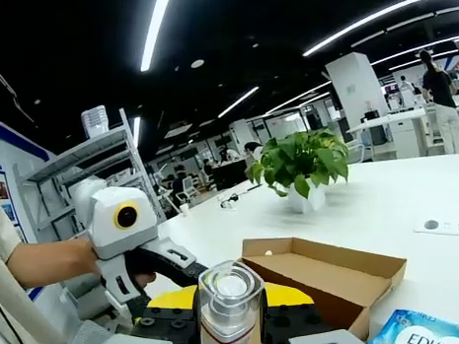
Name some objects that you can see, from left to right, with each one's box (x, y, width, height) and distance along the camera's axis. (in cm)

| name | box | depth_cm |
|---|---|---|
| metal shelf rack | [13, 108, 153, 132] | 234.2 |
| white chair | [177, 176, 21, 27] | 565.1 |
| green potted plant | [247, 129, 101, 84] | 63.9 |
| white chair | [346, 140, 26, 25] | 238.7 |

